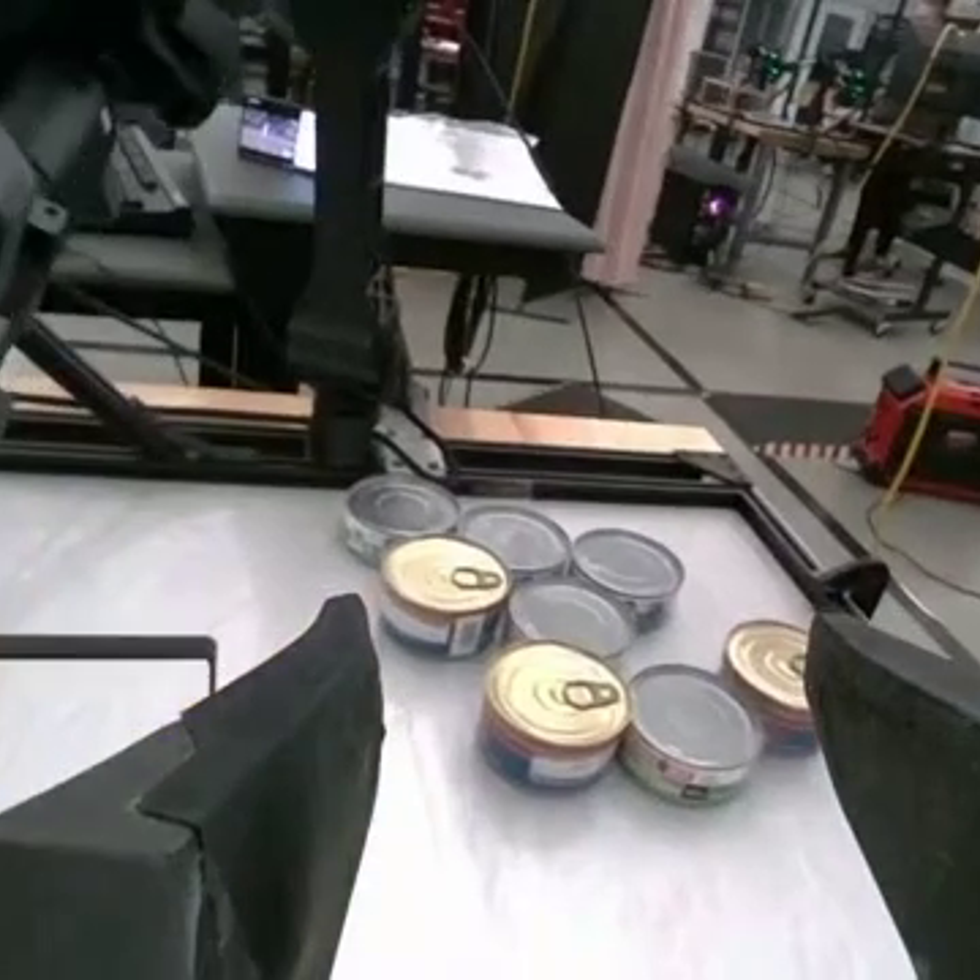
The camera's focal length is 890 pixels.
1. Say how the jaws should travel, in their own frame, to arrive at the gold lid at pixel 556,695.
0.3 inches to the right, then 9.0 inches down, then 13.2 inches forward
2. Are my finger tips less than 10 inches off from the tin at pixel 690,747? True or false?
false
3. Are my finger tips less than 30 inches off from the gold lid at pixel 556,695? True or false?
true
